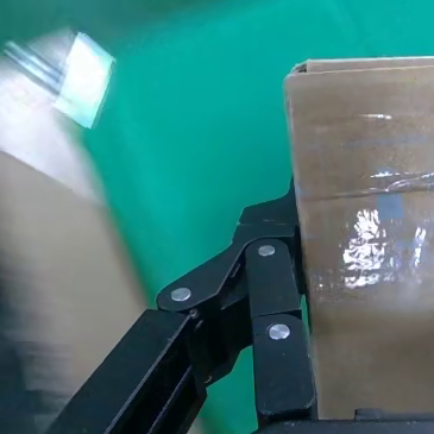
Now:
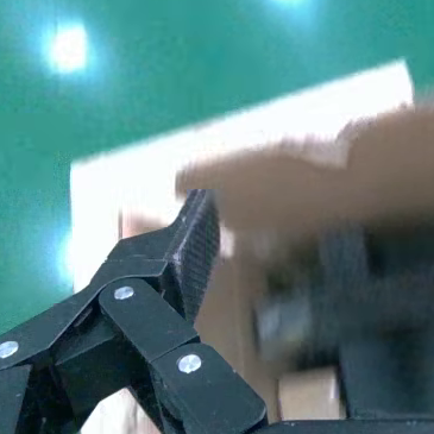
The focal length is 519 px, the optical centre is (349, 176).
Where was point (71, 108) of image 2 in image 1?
out of view
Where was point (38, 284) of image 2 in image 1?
out of view
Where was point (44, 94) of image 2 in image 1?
out of view
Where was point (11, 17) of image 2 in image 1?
out of view
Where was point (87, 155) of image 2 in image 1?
out of view
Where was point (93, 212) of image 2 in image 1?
out of view
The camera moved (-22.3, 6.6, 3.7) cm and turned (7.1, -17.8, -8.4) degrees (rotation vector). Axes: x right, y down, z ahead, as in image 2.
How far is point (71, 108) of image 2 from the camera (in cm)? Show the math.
Same point in image 1: out of view, so can't triangulate
Depth ≈ 51.8 cm
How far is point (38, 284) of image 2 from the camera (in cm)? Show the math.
Same point in image 1: out of view, so can't triangulate
Depth ≈ 46.6 cm
